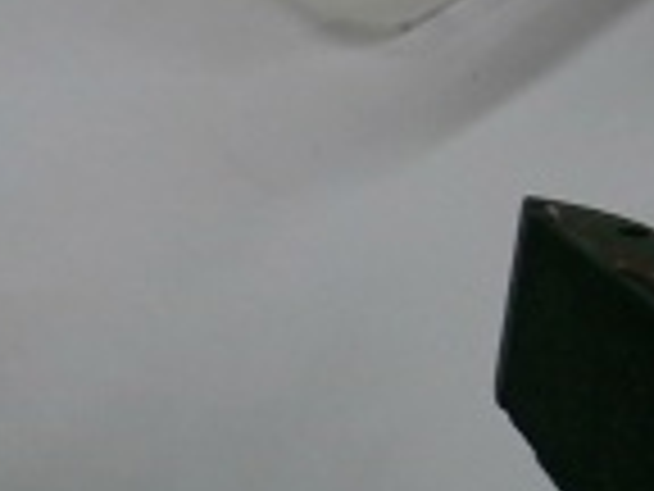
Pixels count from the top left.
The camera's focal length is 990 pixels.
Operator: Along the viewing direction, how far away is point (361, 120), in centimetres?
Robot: about 23.8 cm
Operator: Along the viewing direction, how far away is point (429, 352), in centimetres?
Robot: about 20.1 cm
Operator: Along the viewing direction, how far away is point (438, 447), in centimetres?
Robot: about 18.9 cm
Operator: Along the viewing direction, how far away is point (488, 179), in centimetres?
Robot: about 23.5 cm
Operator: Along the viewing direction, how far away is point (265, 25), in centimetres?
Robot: about 25.3 cm
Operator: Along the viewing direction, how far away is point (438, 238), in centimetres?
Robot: about 22.0 cm
